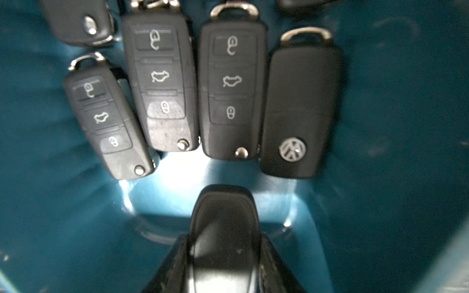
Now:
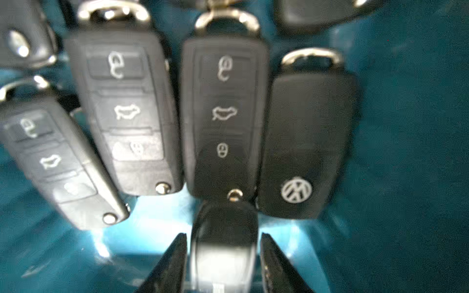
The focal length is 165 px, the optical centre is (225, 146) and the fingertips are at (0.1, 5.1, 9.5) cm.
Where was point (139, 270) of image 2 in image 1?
[155, 227]
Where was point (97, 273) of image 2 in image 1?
[123, 225]
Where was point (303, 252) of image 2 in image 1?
[302, 218]
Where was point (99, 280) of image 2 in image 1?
[124, 231]
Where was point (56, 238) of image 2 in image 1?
[97, 187]
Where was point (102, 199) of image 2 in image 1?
[135, 153]
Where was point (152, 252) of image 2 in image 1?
[168, 212]
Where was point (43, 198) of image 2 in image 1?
[92, 149]
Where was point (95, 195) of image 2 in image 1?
[131, 148]
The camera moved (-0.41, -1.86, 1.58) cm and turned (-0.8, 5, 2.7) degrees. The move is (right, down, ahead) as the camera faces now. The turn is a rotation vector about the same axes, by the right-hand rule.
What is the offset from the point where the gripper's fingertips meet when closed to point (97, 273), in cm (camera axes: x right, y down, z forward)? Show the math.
In image 1: (123, 225)
Lens distortion: small
With the camera's turn undone = (123, 225) rotated by (0.8, -5, -2.7) degrees = (107, 232)
Parallax in y = 232 − 273 = -41 px
Pixels from centre = 232 − 146 = 86 px
Depth = (focal length × move down − pixels from centre × move ahead) ÷ parallax = (165 × (-1.86) − 86 × 1.58) ÷ (-41) = (-306.9 − 135.88) ÷ (-41) = -442.78 ÷ (-41) = 10.8 cm
Right of the camera ≈ -8.4 cm
Down from the camera ≈ 7.8 cm
From the fingertips = (right, down, depth) − fingertips = (-8.4, 7.8, 10.8) − (0.1, 5.1, 9.5) = (-8.5, 2.7, 1.3) cm
Between the fingers? no
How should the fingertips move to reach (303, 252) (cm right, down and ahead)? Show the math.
In image 1: (302, 218)
Lens distortion: small
With the camera's turn undone = (302, 218) rotated by (0.8, -5, -2.7) degrees = (288, 210)
Parallax in y = 210 − 252 = -42 px
Pixels from centre = 210 − 146 = 64 px
Depth = (focal length × move down − pixels from centre × move ahead) ÷ parallax = (165 × (-1.86) − 64 × 1.58) ÷ (-42) = (-306.9 − 101.12) ÷ (-42) = -408.02 ÷ (-42) = 9.7 cm
Right of the camera ≈ 4.6 cm
Down from the camera ≈ 5.8 cm
From the fingertips = (right, down, depth) − fingertips = (4.6, 5.8, 9.7) − (0.1, 5.1, 9.5) = (4.5, 0.7, 0.2) cm
Between the fingers? maybe
